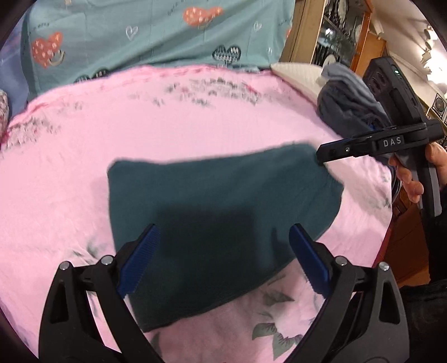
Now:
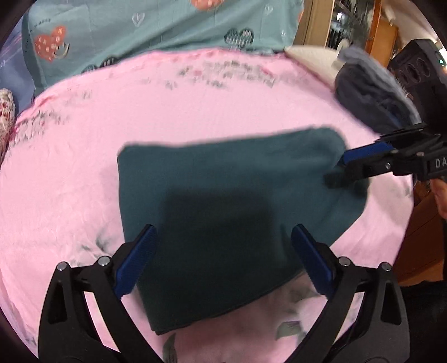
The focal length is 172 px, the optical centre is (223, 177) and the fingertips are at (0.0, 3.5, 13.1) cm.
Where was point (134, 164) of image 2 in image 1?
[123, 178]
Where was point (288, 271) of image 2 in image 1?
[268, 272]
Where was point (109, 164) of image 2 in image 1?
[99, 177]
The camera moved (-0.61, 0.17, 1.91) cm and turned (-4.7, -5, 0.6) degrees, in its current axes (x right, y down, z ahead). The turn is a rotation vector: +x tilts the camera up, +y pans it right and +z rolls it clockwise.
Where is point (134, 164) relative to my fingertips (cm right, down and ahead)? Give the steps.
In image 1: (123, 178)
Lens distortion: too large to triangulate
Depth ≈ 16.1 cm
Right of the camera ≈ -9.2 cm
Down from the camera ≈ -1.4 cm
From the fingertips = (right, down, depth) − fingertips = (-9.2, -1.4, 16.1) − (0.0, 3.5, 13.1) = (-9.2, -4.9, 3.0) cm
Would closing now pinch that exact spot? no
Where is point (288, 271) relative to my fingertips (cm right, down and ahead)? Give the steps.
In image 1: (268, 272)
Lens distortion: too large to triangulate
Depth ≈ 11.2 cm
Right of the camera ≈ 5.1 cm
Down from the camera ≈ 7.3 cm
From the fingertips = (right, down, depth) − fingertips = (5.1, 7.3, 11.2) − (0.0, 3.5, 13.1) = (5.1, 3.8, -1.9) cm
Would closing now pinch that exact spot? no
